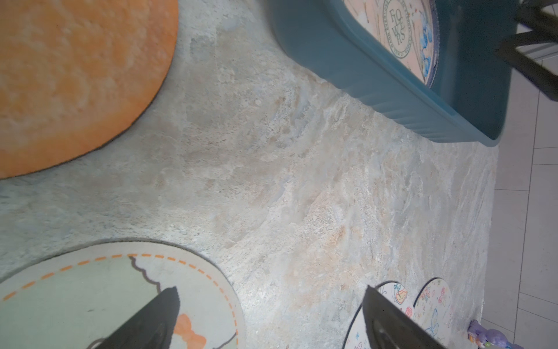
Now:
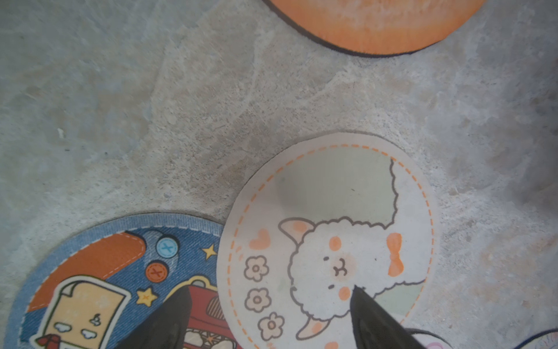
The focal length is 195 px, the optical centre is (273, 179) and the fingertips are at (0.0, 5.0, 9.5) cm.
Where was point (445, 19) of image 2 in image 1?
[121, 109]
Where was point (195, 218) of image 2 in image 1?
out of view
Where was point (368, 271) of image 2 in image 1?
out of view
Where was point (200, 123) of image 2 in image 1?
out of view
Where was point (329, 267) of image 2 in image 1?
out of view
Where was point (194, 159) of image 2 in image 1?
out of view
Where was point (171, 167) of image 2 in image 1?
out of view
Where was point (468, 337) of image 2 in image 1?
[308, 343]
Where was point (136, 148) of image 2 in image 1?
out of view
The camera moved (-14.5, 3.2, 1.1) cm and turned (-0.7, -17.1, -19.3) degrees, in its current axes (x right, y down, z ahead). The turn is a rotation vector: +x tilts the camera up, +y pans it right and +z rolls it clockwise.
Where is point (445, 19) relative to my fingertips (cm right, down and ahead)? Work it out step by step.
Match in image 1: (121, 109)
Lens distortion: small
Corrected for the turn = (121, 109) rotated by (0.7, 17.1, 19.3) degrees = (223, 85)
Shift in x = 223 - 445 = -222 px
Pixels from centre = 223 - 273 = -50 px
Depth = (focal length * move right - pixels from centre * move ahead) / shift = (195 * (-14.5) - (-50) * 1.1) / (-222) = (-2827.5 - (-55)) / (-222) = -2772.5 / (-222) = 12.5 cm
Right of the camera ≈ 11.1 cm
Down from the camera ≈ -9.6 cm
From the fingertips = (right, down, depth) - fingertips = (11.1, -9.6, 12.5) - (0.0, 5.0, 9.5) = (11.1, -14.6, 3.0) cm
Between the fingers? no
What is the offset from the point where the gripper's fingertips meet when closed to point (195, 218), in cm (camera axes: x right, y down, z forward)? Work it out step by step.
Match in image 1: out of view, so can't triangulate
Depth ≈ 12.3 cm
Right of the camera ≈ -4.9 cm
Down from the camera ≈ 2.3 cm
From the fingertips = (right, down, depth) - fingertips = (-4.9, 2.3, 12.3) - (0.0, 5.0, 9.5) = (-4.9, -2.7, 2.8) cm
Between the fingers? no
